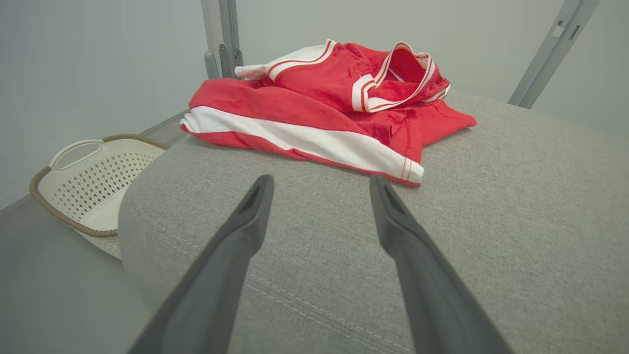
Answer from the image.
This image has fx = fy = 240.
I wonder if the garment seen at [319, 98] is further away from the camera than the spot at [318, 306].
yep
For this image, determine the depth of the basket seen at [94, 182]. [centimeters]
51.1 centimeters
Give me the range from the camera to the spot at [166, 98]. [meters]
0.745 meters
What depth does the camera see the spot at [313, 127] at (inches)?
9.8 inches
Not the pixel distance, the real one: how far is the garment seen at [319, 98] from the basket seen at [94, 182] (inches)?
21.8 inches
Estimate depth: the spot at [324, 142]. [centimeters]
24.2 centimeters
